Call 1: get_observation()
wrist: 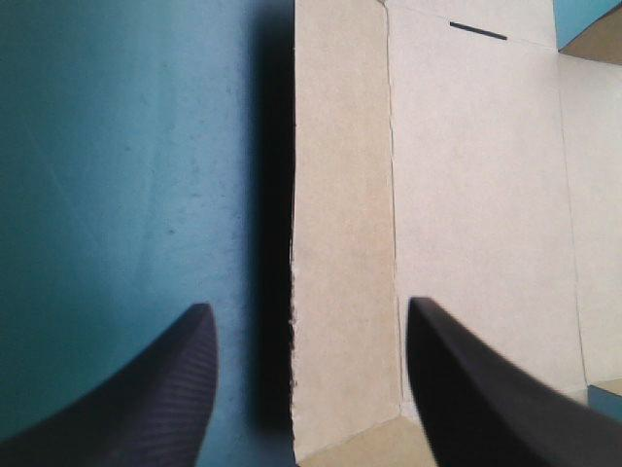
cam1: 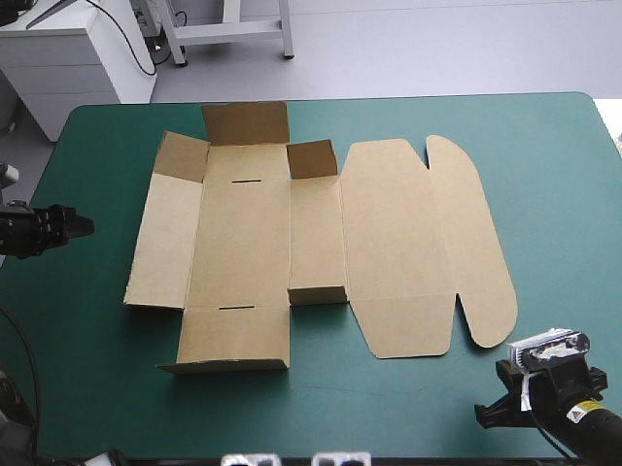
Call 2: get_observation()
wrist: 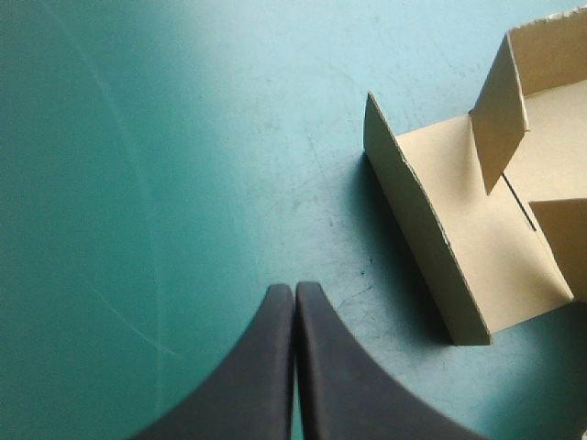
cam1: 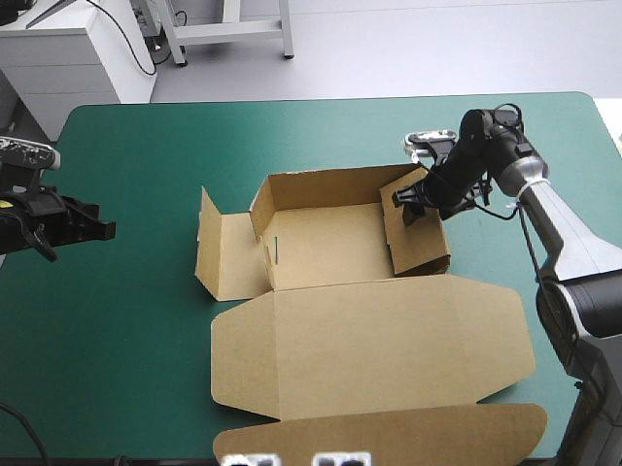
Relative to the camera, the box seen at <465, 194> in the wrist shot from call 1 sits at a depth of 36.0 centimetres.
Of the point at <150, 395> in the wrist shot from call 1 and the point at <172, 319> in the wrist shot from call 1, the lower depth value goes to the point at <150, 395> in the wrist shot from call 1.
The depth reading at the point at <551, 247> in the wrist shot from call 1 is 39.4 centimetres.
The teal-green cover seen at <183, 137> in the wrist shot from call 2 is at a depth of 40.5 centimetres.
